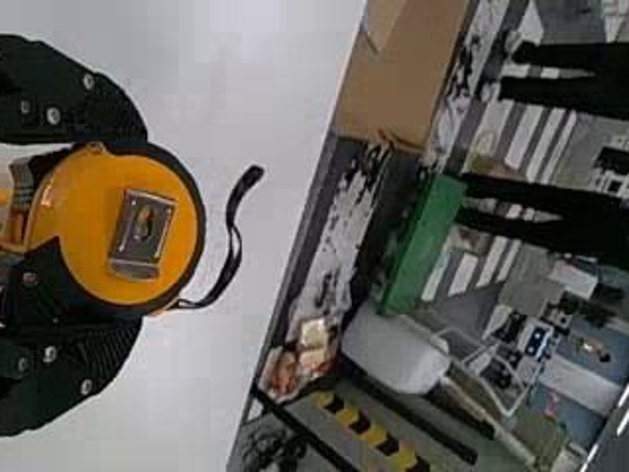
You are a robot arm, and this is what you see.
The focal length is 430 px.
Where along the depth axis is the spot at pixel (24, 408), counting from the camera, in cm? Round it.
It's 11 centimetres away.
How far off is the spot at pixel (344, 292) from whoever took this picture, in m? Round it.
Its depth is about 2.33 metres.
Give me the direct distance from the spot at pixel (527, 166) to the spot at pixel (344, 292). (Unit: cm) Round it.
I'd say 314 centimetres.
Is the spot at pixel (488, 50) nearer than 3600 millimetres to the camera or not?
Yes
